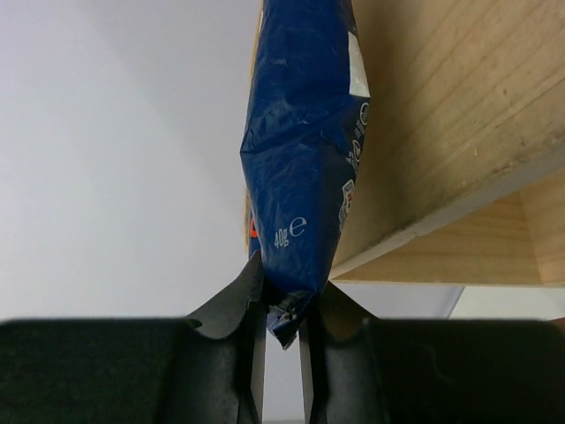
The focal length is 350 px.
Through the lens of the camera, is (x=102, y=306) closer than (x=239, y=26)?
No

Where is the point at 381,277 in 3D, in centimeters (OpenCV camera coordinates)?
(7.6, 4.9, 27.3)

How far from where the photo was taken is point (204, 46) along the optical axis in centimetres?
43.5

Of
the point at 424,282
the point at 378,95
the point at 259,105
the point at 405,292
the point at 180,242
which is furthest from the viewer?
the point at 405,292

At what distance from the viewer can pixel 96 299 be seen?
582 mm

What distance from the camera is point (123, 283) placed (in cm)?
57.4

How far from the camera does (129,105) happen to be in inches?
17.76

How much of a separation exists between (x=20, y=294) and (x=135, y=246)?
0.210 metres

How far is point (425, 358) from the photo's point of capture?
3.2 cm

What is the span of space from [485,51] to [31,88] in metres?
0.507

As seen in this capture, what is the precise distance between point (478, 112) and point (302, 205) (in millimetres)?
61

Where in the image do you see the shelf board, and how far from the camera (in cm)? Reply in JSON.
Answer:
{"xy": [460, 116], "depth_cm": 11.2}

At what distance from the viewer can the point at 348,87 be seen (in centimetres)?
11.3

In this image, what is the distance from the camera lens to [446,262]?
0.291 meters

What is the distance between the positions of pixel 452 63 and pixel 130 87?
1.410 ft

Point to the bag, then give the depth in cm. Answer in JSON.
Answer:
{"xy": [305, 150], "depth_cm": 10.6}

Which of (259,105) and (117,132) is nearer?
(259,105)

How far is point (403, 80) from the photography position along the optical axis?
0.487 feet

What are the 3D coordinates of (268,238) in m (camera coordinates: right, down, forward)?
(-0.005, 0.007, 0.106)
